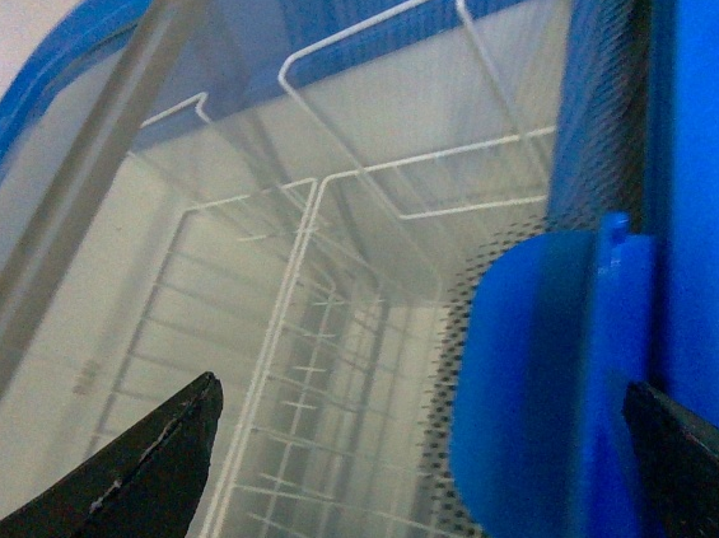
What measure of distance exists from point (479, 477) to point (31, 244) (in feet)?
0.804

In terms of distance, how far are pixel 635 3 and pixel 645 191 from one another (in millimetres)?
84

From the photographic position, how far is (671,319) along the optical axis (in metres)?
0.104

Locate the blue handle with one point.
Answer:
(541, 405)

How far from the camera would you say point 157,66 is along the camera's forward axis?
1.000 feet

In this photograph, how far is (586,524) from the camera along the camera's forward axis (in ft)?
0.286

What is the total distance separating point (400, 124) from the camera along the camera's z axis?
0.365 m

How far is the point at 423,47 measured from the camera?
301 millimetres

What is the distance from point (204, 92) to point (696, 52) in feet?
1.183

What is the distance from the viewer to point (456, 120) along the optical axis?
0.342 m

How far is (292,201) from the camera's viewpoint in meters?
0.505

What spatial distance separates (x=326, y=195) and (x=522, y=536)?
0.402 m

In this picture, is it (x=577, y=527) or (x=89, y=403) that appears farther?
(x=89, y=403)

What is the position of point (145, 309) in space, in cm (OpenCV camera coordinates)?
(-22.8, 4.4, 54.8)

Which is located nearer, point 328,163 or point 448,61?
point 448,61

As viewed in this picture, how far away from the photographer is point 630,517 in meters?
0.092

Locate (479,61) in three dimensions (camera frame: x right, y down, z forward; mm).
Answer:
(69, -120, 294)

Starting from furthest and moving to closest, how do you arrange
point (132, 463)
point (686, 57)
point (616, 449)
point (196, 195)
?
point (196, 195)
point (686, 57)
point (616, 449)
point (132, 463)
